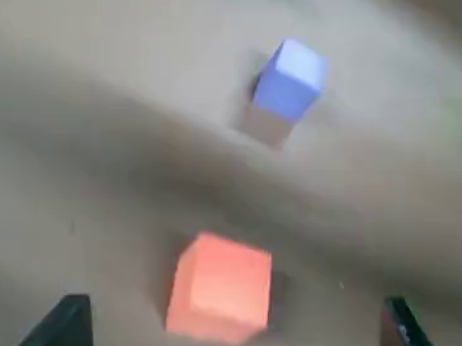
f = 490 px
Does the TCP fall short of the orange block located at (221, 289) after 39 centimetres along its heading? no
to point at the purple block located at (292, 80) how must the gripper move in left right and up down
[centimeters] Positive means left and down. (-3.1, -7.2)
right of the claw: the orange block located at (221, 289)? no
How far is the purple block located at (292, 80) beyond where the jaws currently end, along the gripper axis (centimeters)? 39.3
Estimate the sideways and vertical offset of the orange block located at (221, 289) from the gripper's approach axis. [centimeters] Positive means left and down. (2.8, 8.4)
